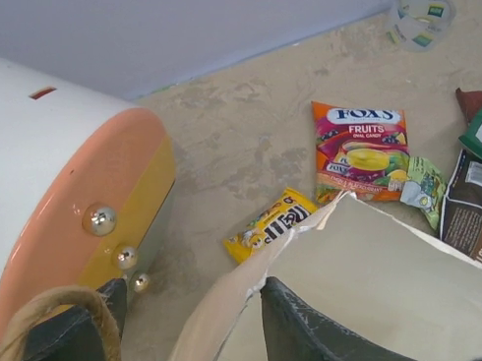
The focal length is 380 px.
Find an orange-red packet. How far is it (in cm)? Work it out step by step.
Location: (361, 153)
Edge pixels: (316, 153), (407, 149)
Span in the image = sqrt((407 - 316)**2 + (153 - 149)**2) = 91 px
Real span ~ 11.8 cm
Depth = focal length * real span / span in the image = 380 * 11.8 / 91 = 49.3 cm
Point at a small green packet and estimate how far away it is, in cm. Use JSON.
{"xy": [424, 186], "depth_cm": 47.4}
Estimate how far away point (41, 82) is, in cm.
27.3
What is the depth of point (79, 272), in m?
0.28
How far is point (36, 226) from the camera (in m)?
0.22
